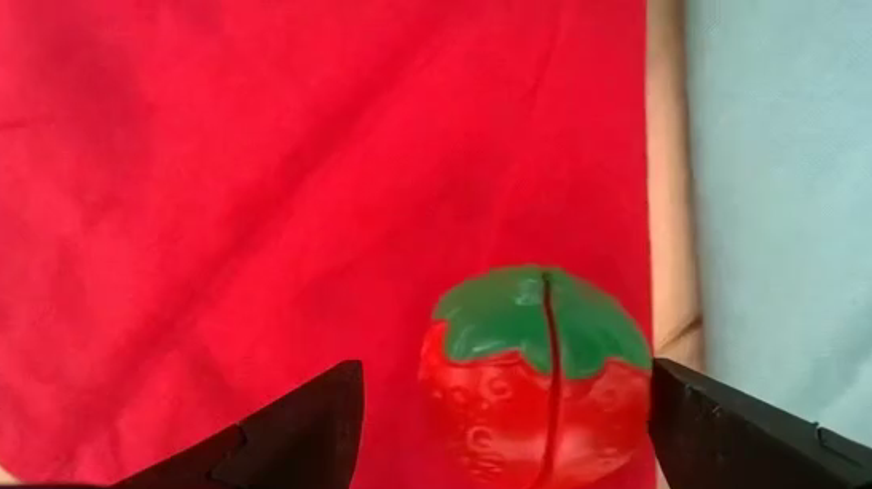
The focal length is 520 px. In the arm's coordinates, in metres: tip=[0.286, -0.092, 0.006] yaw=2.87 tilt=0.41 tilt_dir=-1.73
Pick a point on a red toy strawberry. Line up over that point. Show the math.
Red toy strawberry: pixel (538, 383)
Where the gripper would land: (490, 382)
Gap right in the image ≈ 0.006 m
Gap up in the image ≈ 0.003 m
Image right, in the arm's axes = (cos(yaw), sin(yaw)) = (cos(2.87), sin(2.87)) = (-0.963, 0.268)
Image up, in the arm's axes = (-sin(yaw), cos(yaw)) = (-0.268, -0.963)
Move = gap right × image right + gap up × image up = 0.006 × (-0.963, 0.268) + 0.003 × (-0.268, -0.963) = (-0.007, -0.001) m
New position = tip + move = (0.286, -0.092) + (-0.007, -0.001) = (0.279, -0.093) m
Length of the move = √((-0.007)² + (-0.001)²) = 0.007 m
Lined up already (within 0.02 m)? 0.007 < 0.02, so yes
